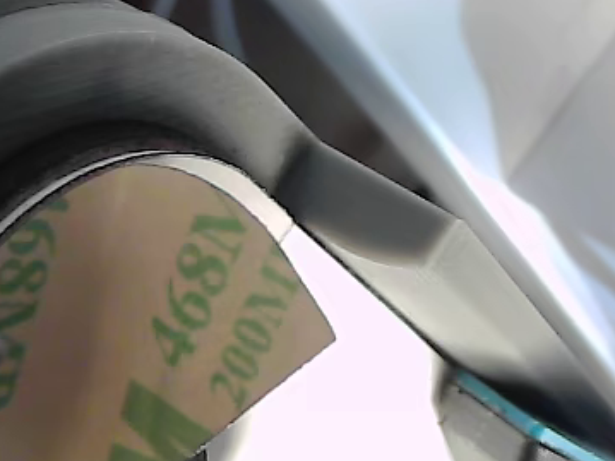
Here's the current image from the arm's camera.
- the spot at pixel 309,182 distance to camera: 13.2 centimetres
